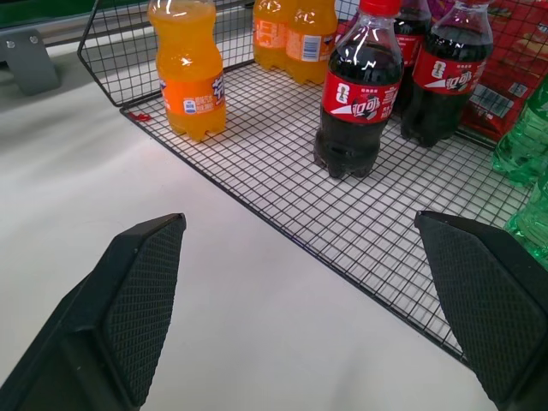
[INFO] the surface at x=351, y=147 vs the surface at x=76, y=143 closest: surface at x=351, y=147
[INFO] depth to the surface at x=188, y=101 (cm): 31.5
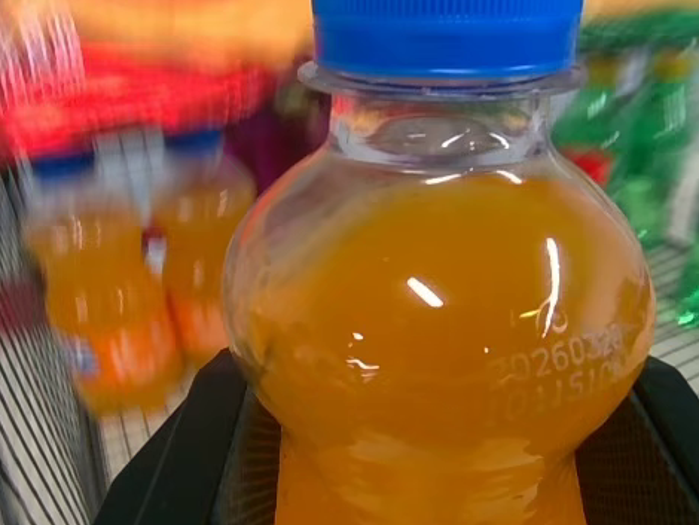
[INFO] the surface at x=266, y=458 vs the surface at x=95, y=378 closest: surface at x=266, y=458
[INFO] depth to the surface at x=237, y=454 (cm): 6.6
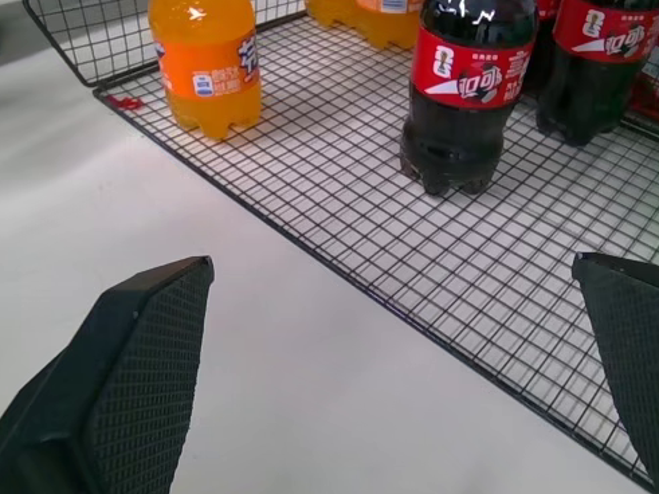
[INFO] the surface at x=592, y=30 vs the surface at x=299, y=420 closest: surface at x=299, y=420
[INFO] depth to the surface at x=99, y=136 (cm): 34.9
